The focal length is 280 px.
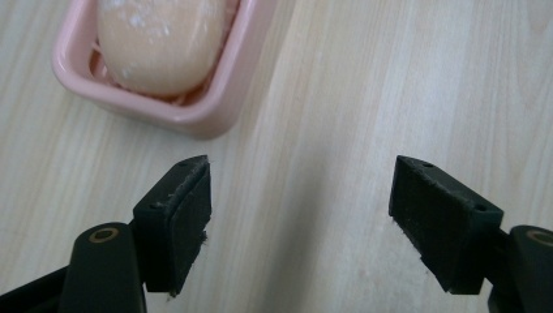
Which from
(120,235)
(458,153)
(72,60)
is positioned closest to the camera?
(120,235)

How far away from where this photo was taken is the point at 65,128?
0.519ft

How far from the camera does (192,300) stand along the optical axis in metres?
0.148

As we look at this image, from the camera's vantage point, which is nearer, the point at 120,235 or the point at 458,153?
the point at 120,235

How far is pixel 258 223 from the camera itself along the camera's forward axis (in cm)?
15.1

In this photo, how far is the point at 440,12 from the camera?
162 millimetres

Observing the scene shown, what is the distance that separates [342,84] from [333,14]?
1.63 inches

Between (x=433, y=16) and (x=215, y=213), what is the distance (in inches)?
6.53

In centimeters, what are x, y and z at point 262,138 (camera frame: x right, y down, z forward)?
(-0.8, -1.0, 15.6)

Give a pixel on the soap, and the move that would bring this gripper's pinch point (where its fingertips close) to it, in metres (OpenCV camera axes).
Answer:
(159,39), offset (-0.058, -0.056, 0.002)

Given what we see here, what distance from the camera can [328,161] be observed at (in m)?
0.154

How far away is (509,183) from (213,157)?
16.1 cm

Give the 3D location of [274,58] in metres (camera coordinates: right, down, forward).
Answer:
(-0.001, -0.056, 0.160)

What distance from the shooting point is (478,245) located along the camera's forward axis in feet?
0.221

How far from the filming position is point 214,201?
6.02 inches

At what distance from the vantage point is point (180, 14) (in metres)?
0.117

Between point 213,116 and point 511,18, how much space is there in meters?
0.177

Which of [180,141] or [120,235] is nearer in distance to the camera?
[120,235]
